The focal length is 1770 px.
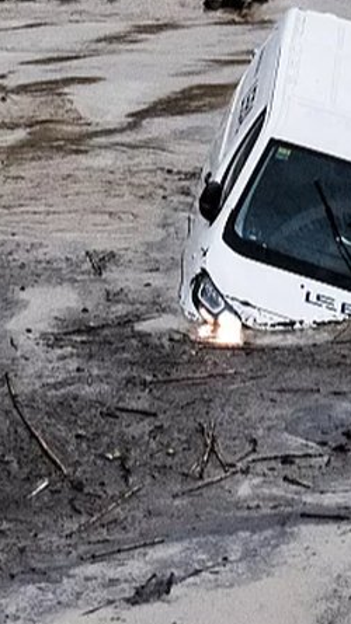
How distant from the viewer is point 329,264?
841cm

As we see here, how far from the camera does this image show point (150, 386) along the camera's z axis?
7637 mm

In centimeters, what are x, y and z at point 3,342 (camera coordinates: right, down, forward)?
(-78, 14, 808)

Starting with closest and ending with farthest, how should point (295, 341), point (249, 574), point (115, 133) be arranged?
point (249, 574) < point (295, 341) < point (115, 133)

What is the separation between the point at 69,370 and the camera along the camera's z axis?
7780 millimetres

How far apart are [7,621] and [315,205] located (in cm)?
332

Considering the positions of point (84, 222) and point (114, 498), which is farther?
point (84, 222)

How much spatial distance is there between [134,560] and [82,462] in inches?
31.3

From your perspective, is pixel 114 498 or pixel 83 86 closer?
pixel 114 498

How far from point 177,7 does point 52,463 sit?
9.69m

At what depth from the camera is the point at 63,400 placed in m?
7.45

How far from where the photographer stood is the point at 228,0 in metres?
16.0

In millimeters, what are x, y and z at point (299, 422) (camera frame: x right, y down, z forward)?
(513, 458, 7326)

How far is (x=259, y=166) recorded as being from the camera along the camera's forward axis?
860cm

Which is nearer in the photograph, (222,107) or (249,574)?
(249,574)

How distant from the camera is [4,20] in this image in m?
15.4

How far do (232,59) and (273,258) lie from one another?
6.30 meters

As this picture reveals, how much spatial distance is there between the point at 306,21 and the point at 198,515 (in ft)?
13.7

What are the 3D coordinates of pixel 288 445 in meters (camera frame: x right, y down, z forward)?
(0.45, 0.54, 7.14)

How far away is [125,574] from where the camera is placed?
6153 millimetres

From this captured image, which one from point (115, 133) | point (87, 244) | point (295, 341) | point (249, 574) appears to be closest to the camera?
point (249, 574)

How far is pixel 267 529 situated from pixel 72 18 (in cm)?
973

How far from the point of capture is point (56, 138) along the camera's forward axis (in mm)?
12364
